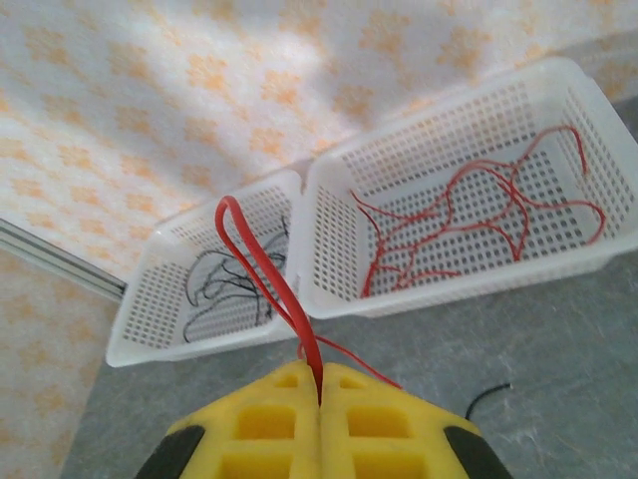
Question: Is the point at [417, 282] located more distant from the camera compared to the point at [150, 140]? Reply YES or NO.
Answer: NO

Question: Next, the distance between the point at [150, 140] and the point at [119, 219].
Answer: 23.2 cm

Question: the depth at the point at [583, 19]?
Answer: 41.8 cm

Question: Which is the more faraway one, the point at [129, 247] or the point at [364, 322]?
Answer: the point at [129, 247]

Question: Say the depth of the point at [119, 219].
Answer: 73.6 cm

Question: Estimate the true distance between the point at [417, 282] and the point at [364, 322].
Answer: 8.7 cm

